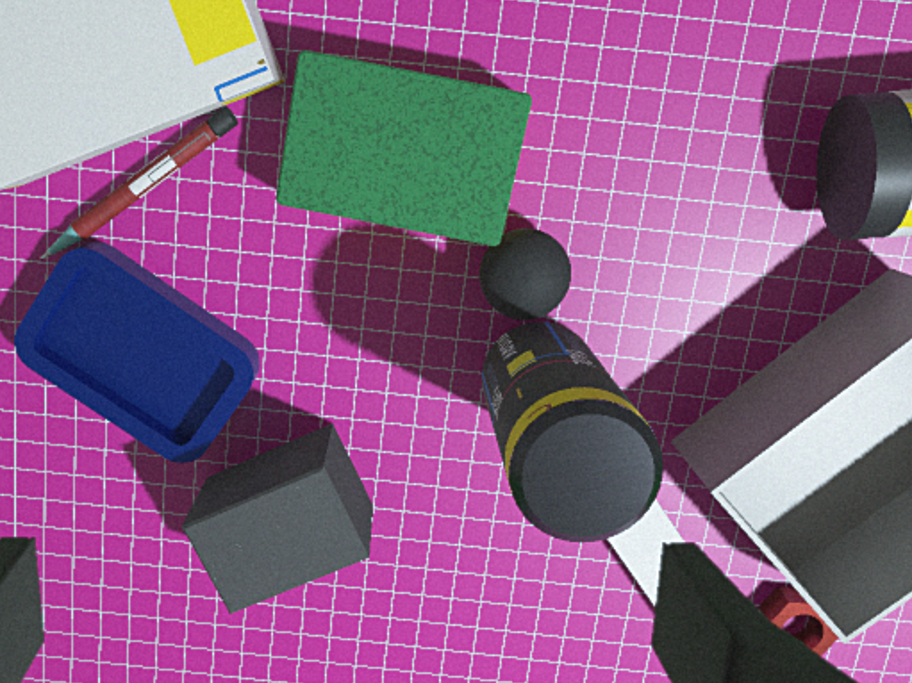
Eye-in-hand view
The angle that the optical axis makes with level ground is 76°.
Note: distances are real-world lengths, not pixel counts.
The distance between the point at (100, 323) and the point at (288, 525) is 13 cm.
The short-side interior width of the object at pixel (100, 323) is 5 cm.
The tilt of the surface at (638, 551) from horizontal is 0°.
